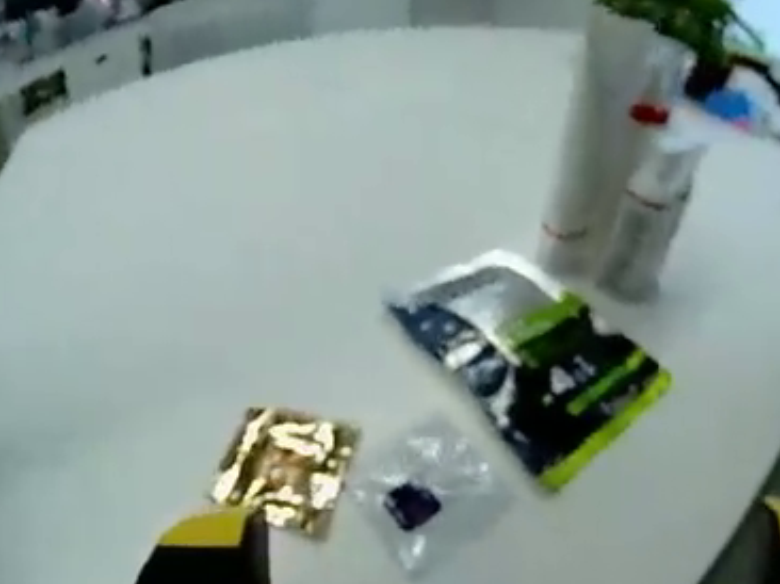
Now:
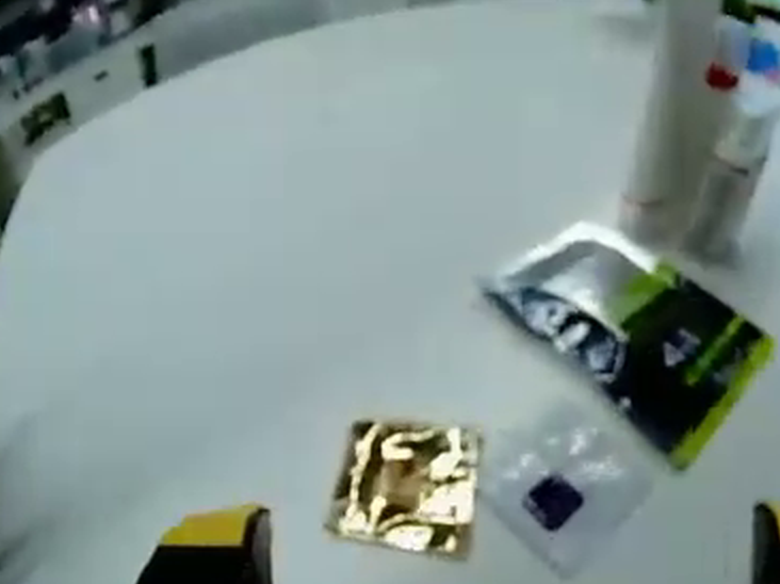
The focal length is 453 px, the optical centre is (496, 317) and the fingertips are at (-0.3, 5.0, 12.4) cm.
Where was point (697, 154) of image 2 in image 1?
[615, 187]
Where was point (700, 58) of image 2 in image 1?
[625, 92]
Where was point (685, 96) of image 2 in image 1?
[605, 129]
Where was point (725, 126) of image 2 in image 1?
[641, 160]
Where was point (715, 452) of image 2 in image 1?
[589, 479]
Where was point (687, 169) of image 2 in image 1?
[606, 202]
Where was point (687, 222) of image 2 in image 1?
[602, 256]
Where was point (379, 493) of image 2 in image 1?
[259, 473]
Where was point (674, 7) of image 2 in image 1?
[596, 37]
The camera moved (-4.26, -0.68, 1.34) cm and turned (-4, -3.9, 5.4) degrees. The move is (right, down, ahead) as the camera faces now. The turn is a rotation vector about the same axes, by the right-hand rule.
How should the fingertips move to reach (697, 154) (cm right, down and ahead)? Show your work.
Match in image 1: (615, 187)
Lens distortion: too large to triangulate
Depth ≈ 27.2 cm
Right of the camera ≈ 13.7 cm
Down from the camera ≈ -11.1 cm
Offset = (right, down, depth) - fingertips = (13.7, -11.1, 27.2) - (-0.3, 5.0, 12.4) = (14.0, -16.1, 14.8) cm
Would the fingertips close on that exact spot? no
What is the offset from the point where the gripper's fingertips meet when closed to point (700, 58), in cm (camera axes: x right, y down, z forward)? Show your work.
Match in image 1: (625, 92)
Lens distortion: too large to triangulate
Depth ≈ 21.8 cm
Right of the camera ≈ 12.1 cm
Down from the camera ≈ -15.4 cm
Offset = (right, down, depth) - fingertips = (12.1, -15.4, 21.8) - (-0.3, 5.0, 12.4) = (12.4, -20.4, 9.4) cm
Would the fingertips close on that exact spot? no
